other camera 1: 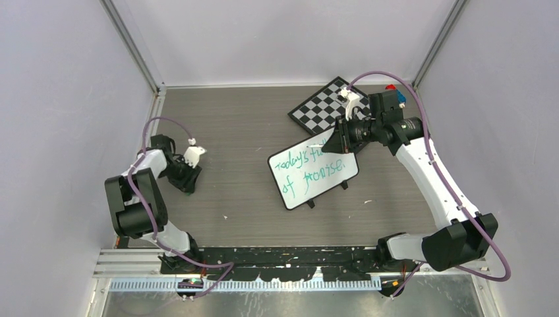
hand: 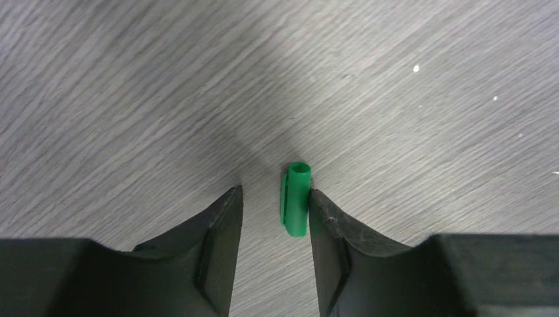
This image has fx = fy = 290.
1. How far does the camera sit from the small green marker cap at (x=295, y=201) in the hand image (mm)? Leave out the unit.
145
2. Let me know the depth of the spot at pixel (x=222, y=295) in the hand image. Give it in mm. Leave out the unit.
97
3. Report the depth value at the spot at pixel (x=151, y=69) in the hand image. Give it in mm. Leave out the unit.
116
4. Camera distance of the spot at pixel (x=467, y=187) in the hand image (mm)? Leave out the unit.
161
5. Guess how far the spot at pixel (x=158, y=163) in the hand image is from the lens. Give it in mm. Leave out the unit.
139
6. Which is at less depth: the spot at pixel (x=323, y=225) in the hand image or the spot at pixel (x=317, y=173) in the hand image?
spot at pixel (x=323, y=225) in the hand image
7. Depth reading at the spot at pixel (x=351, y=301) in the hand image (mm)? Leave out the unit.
65
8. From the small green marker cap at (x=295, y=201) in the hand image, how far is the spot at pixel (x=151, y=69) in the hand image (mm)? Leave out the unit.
89
